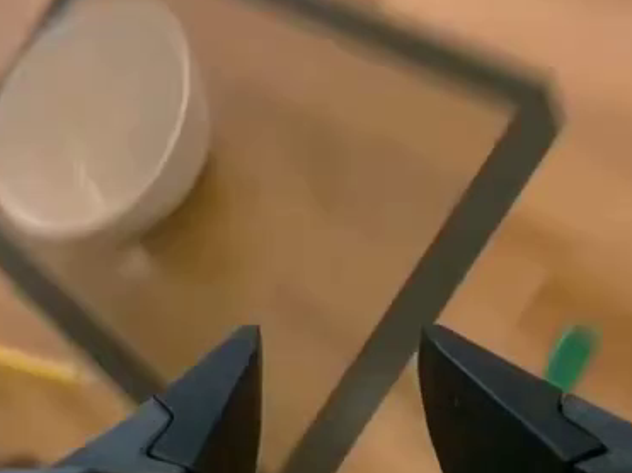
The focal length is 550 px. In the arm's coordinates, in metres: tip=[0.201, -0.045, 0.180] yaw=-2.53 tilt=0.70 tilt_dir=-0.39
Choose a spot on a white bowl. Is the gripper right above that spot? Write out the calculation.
White bowl: at (96, 145)
Where the gripper would land: (478, 367)
Offset right in the image ≈ -0.239 m
Offset up in the image ≈ 0.152 m
Image right, in the arm's axes = (cos(yaw), sin(yaw)) = (cos(-2.53), sin(-2.53)) = (-0.819, -0.574)
Image up, in the arm's axes = (-sin(yaw), cos(yaw)) = (0.574, -0.819)
Move = offset right × image right + offset up × image up = -0.239 × (-0.819, -0.574) + 0.152 × (0.574, -0.819) = (0.283, 0.013) m
New position = tip + move = (0.201, -0.045) + (0.283, 0.013) = (0.484, -0.032) m
Distance to move = √(0.283² + 0.013²) = 0.283 m
Lined up (within 0.02 m)? 0.283 ≥ 0.02, so no
